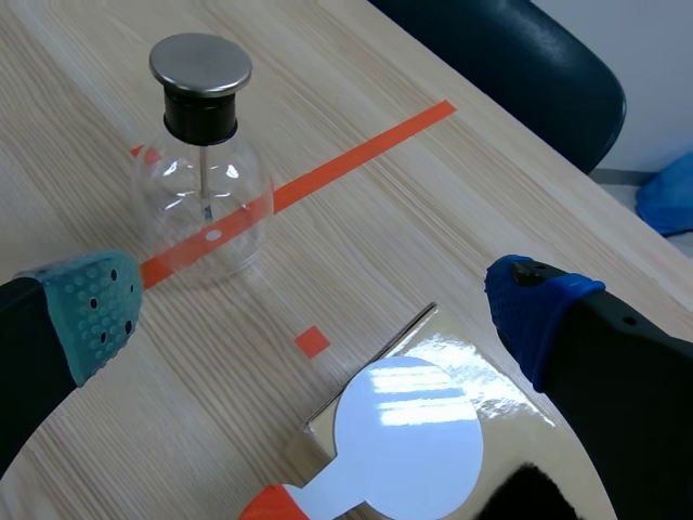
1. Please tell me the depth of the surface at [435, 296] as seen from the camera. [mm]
359 mm
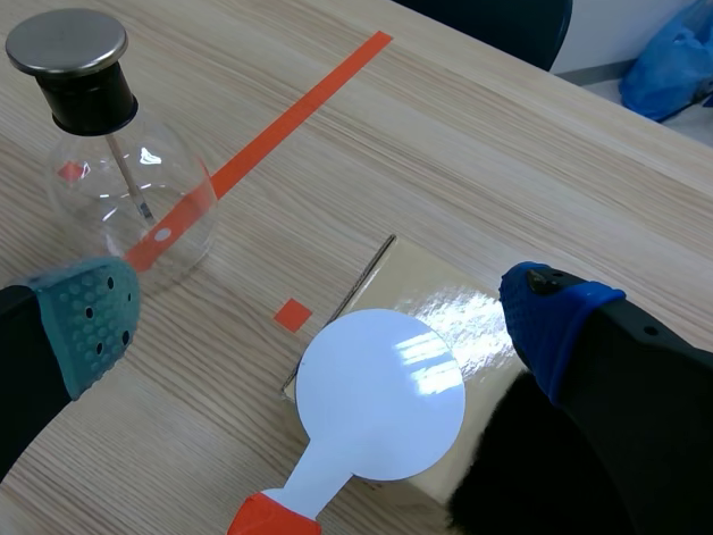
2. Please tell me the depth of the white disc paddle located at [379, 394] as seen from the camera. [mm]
182 mm
